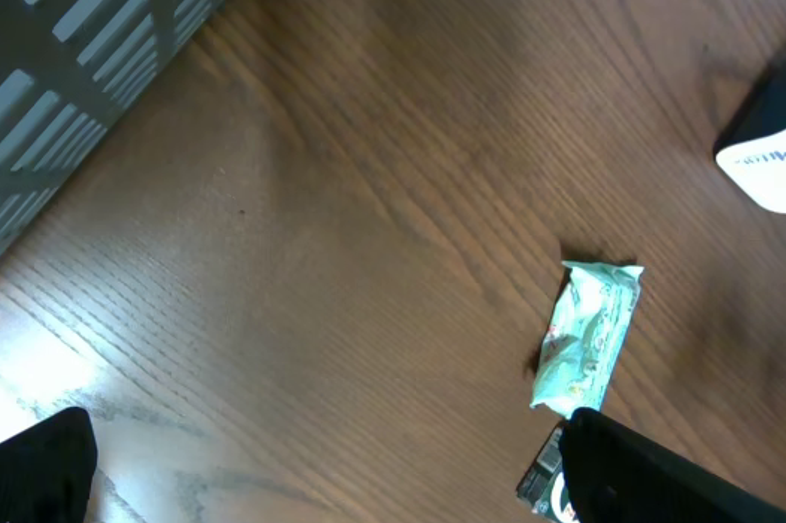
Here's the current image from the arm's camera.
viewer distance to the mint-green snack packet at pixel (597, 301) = 33 centimeters
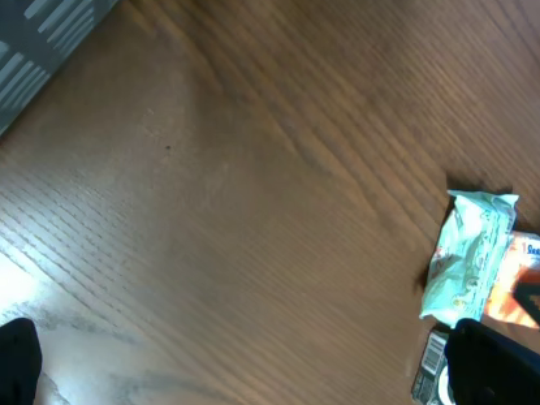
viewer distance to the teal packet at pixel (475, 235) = 33 centimeters
